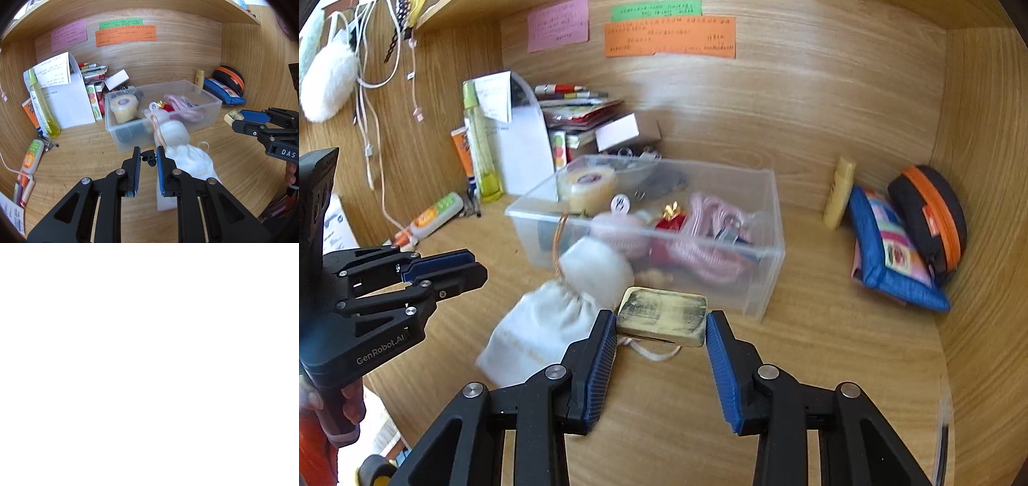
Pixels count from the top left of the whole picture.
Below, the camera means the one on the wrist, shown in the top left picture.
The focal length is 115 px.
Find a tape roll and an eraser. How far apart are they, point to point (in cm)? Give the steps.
Tape roll: pixel (124, 104), depth ~ 25.4 cm
Eraser: pixel (233, 116), depth ~ 14.2 cm
Gap across the image ~ 18.7 cm
Depth gap = 25.4 - 14.2 = 11.2 cm
Distance = sqrt(gap across the image**2 + depth gap**2) = sqrt(18.7**2 + 11.2**2) = 21.8 cm
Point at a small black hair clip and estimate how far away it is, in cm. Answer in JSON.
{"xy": [149, 157], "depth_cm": 11.5}
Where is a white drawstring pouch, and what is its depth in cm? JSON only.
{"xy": [189, 159], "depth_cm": 14.7}
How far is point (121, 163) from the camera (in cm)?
20.4
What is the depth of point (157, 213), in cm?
12.6
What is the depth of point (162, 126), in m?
0.197
